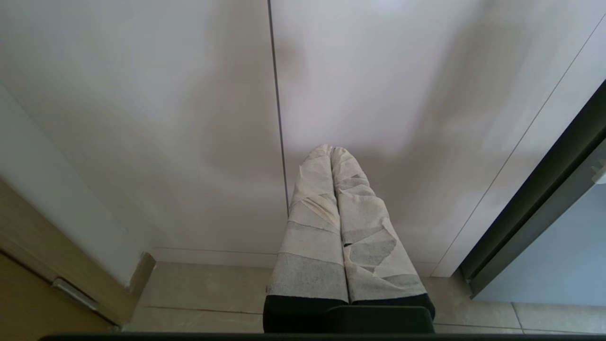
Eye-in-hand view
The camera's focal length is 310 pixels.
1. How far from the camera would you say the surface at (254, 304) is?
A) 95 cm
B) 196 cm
A) 95 cm
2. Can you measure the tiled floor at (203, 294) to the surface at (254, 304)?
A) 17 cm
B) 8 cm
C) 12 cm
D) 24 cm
A) 17 cm
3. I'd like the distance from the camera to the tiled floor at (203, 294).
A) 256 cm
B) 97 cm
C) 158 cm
B) 97 cm
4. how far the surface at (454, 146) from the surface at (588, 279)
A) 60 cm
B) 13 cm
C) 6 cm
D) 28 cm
A) 60 cm
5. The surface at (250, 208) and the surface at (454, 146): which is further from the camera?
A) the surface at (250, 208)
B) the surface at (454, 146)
A) the surface at (250, 208)
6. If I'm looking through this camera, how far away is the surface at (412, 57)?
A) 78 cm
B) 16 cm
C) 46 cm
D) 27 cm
C) 46 cm
